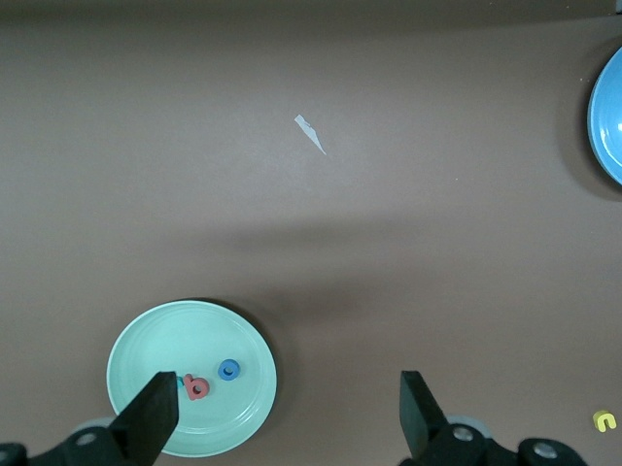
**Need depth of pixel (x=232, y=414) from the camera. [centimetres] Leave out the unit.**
46.9

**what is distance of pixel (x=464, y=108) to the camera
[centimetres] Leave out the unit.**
43.8

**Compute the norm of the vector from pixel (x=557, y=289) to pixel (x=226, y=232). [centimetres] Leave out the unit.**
41.7

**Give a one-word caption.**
Tableware

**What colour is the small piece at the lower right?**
The small piece at the lower right is yellow.

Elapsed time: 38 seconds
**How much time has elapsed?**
38 seconds

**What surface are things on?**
A plain grey-brown surface

